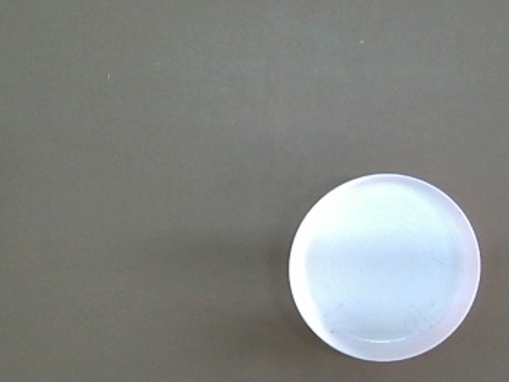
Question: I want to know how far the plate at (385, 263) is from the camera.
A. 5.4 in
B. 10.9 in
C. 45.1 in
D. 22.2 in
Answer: D.

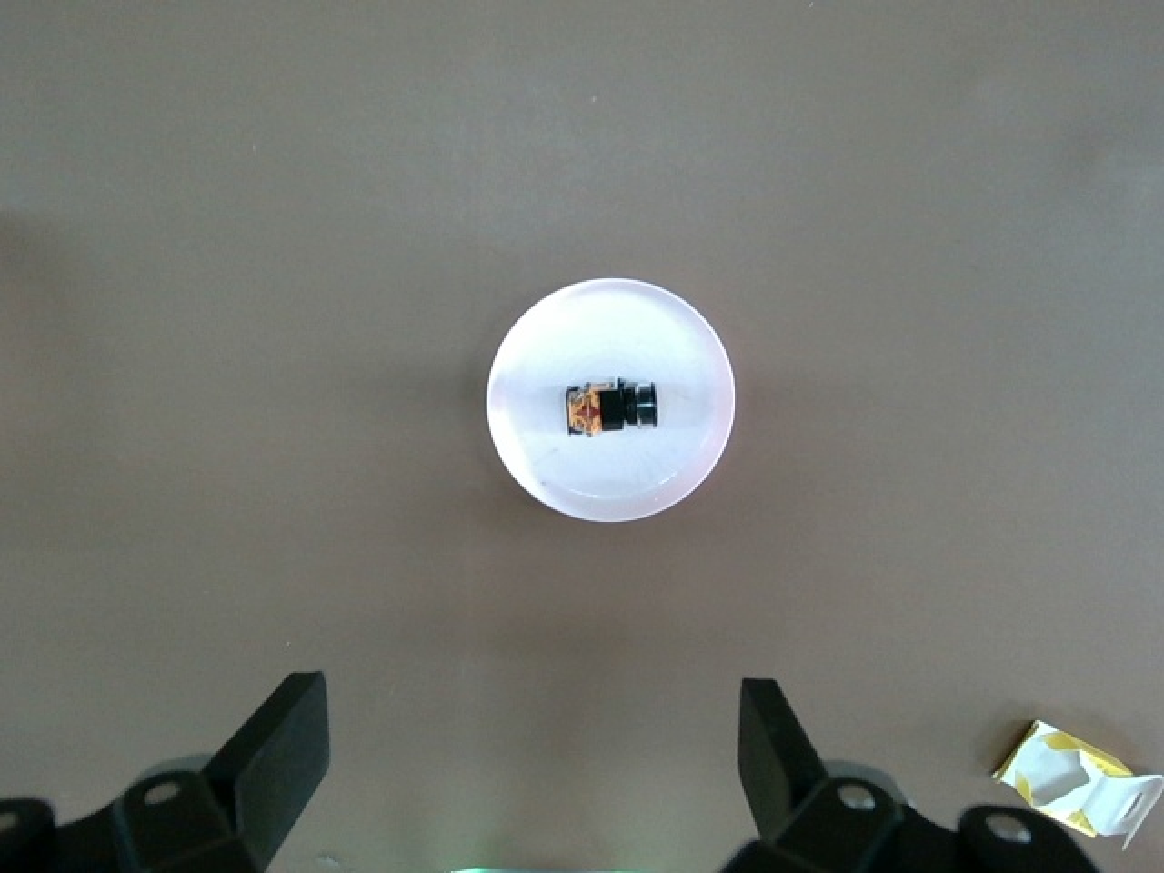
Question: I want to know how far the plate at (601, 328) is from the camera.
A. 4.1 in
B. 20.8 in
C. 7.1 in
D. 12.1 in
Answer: B.

